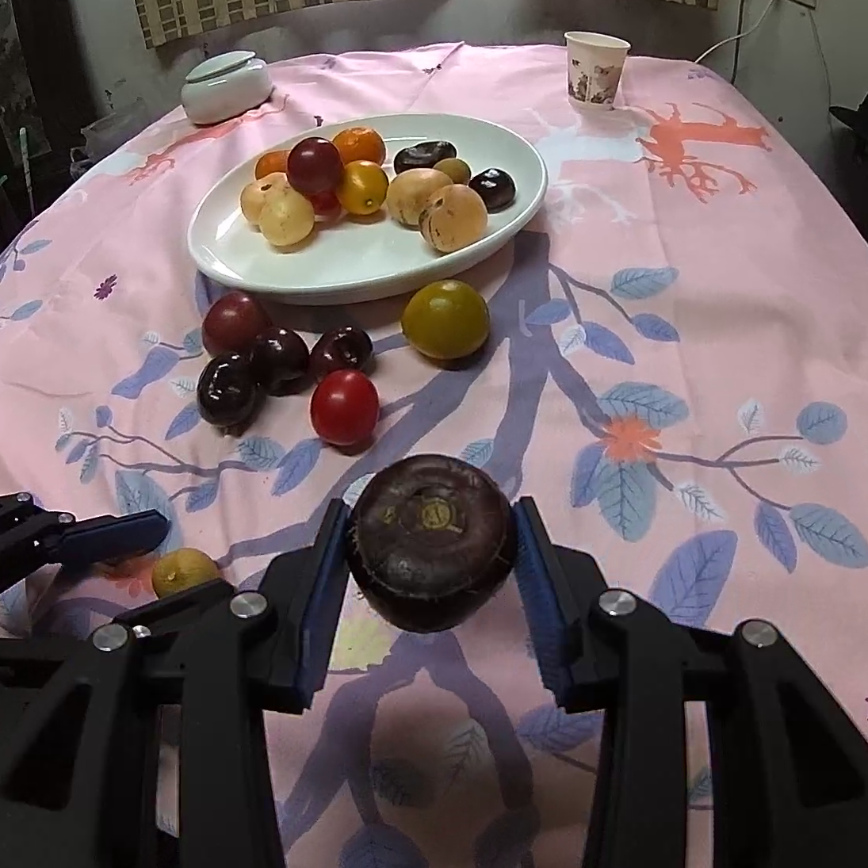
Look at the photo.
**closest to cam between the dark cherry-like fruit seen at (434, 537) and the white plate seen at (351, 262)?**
Looks like the dark cherry-like fruit.

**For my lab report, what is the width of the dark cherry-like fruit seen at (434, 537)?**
Around 0.041 meters across.

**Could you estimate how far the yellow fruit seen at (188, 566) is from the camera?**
It's about 0.163 meters away.

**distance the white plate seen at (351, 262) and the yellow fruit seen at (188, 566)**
approx 0.205 meters

